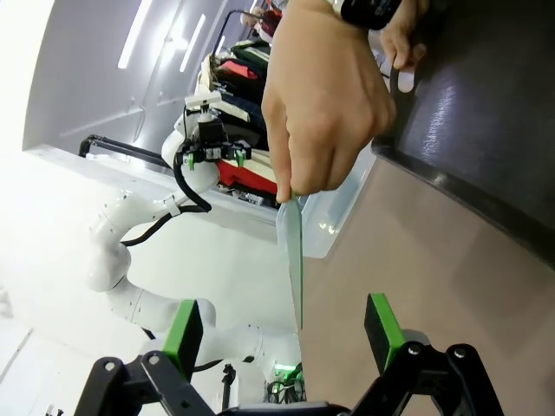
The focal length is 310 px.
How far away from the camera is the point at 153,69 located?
3591 mm

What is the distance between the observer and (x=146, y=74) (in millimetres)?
3454

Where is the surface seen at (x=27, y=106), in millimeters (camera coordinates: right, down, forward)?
(-1666, -725, 1506)

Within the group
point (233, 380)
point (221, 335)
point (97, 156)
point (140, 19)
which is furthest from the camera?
point (140, 19)

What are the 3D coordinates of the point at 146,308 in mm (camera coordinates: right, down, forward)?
(-375, 265, 813)

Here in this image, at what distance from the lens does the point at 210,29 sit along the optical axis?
16.900 ft

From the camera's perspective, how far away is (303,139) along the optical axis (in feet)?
0.748

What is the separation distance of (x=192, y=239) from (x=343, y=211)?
1473 mm

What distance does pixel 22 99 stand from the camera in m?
1.470

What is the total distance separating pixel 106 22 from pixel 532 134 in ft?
9.602

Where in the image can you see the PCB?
[292,255]

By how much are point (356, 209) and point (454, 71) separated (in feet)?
1.156

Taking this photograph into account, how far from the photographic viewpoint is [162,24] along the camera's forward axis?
10.458 feet

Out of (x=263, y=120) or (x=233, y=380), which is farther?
(x=263, y=120)

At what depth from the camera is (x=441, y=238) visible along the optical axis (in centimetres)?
35.1

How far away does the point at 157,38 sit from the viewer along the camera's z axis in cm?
326.7

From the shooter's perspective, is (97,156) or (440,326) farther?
(97,156)

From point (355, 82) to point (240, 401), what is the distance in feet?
4.181
